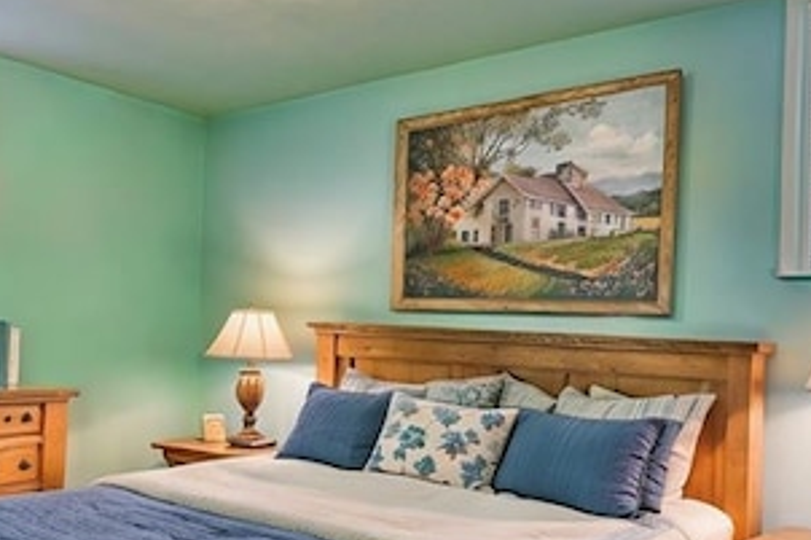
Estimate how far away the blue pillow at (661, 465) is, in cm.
281.2
